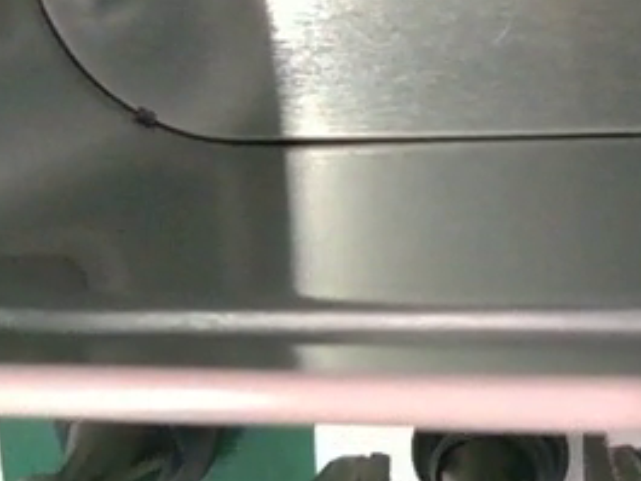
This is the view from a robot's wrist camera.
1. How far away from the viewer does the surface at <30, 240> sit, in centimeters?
7.3 cm
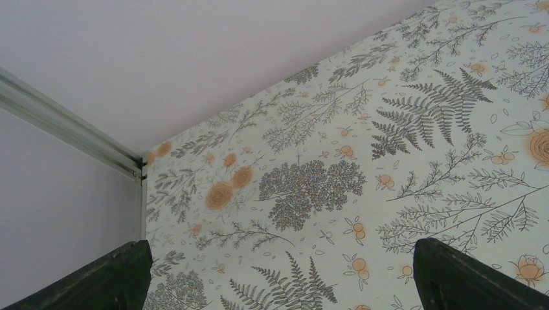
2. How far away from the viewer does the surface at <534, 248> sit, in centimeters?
22.7 cm
